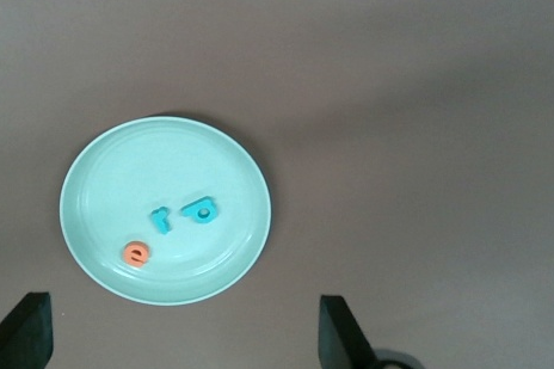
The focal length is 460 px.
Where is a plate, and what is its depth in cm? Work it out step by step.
Pixel: (165, 198)
Edge pixels: (60, 211), (270, 211)
Span in pixels = 270 - 60 = 210 px
Physical span ≈ 19.8 cm
Distance from the camera = focal length · physical span / span in pixels = 460 · 19.8 / 210 = 43.4 cm
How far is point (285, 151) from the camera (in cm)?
44.5
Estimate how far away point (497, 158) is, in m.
0.455
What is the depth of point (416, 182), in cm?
46.0
